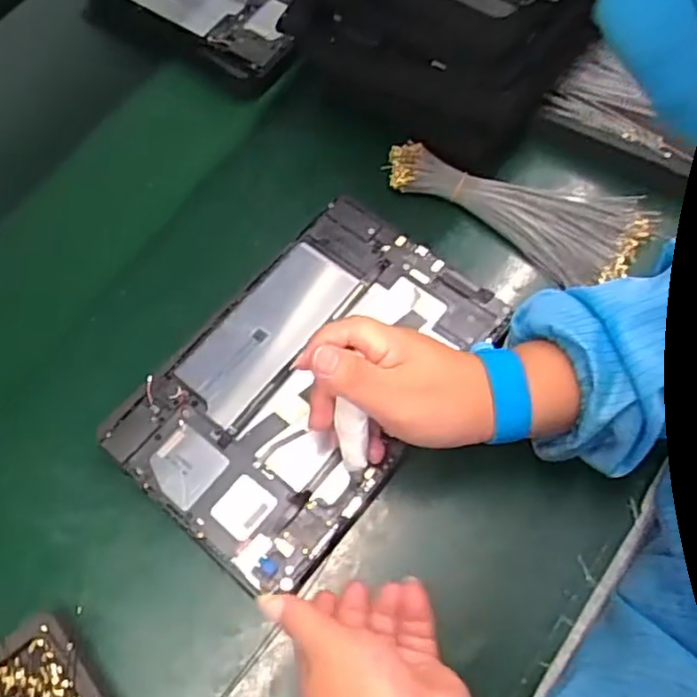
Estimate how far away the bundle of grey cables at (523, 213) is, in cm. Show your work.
Opposite edges: (386, 167), (654, 235)
True size ≈ 19.5 cm
Size in pixels = √((654 - 386)² + (235 - 167)²) = 276 px
Focal length ≈ 650 px
Distance = focal length × true size / size in pixels = 650 × 19.5 / 276 = 45.9 cm
